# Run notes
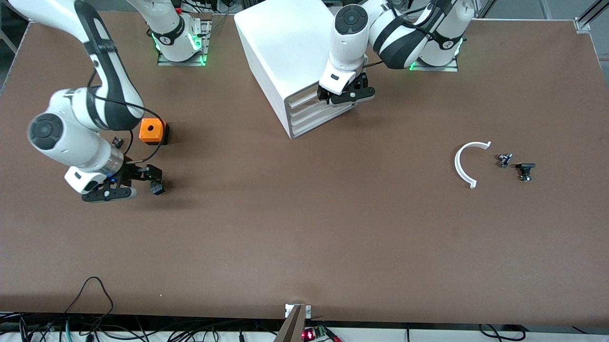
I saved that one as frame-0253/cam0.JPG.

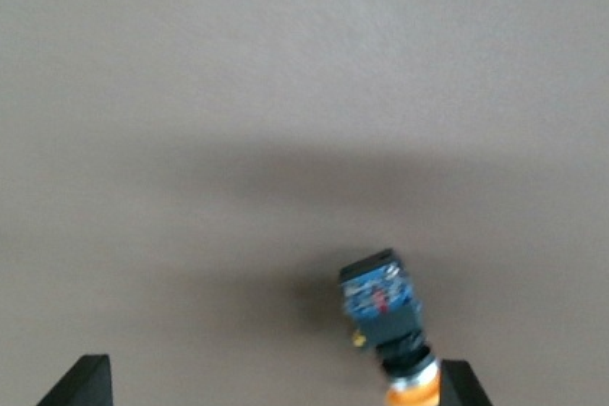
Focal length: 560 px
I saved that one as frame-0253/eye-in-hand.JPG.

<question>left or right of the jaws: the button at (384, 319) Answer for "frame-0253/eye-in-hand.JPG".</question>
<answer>right</answer>
